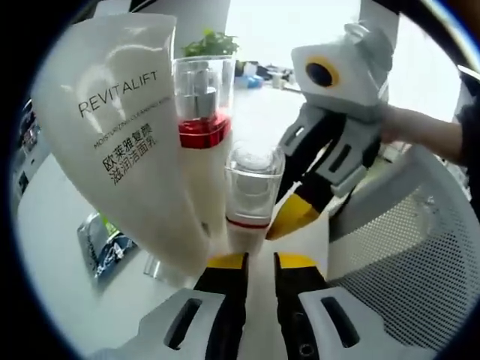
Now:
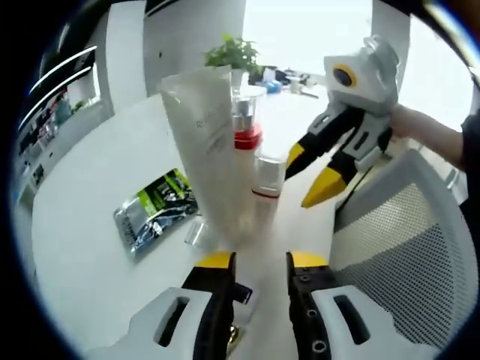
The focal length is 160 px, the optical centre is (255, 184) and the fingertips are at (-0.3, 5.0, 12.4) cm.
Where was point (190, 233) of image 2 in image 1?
[150, 262]
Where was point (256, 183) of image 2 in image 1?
[229, 207]
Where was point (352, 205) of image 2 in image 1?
[350, 212]
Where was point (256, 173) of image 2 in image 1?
[229, 192]
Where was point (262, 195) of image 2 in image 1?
[242, 225]
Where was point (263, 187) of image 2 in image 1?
[242, 214]
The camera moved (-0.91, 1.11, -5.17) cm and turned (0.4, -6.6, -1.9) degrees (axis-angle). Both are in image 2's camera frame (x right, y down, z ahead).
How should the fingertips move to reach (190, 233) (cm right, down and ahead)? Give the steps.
In image 1: (150, 262)
Lens distortion: too large to triangulate
Depth by eye: about 19.6 cm
Right of the camera: about -8.8 cm
Down from the camera: about 6.6 cm
From the fingertips = (right, down, depth) - fingertips = (-8.8, 6.6, 19.6) - (-0.3, 5.0, 12.4) = (-8.5, 1.6, 7.2) cm
Between the fingers? no
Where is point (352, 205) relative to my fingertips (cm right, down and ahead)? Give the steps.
In image 1: (350, 212)
Lens distortion: too large to triangulate
Depth by eye: about 21.6 cm
Right of the camera: about 15.3 cm
Down from the camera: about 3.2 cm
From the fingertips = (right, down, depth) - fingertips = (15.3, 3.2, 21.6) - (-0.3, 5.0, 12.4) = (15.6, -1.8, 9.2) cm
Between the fingers? no
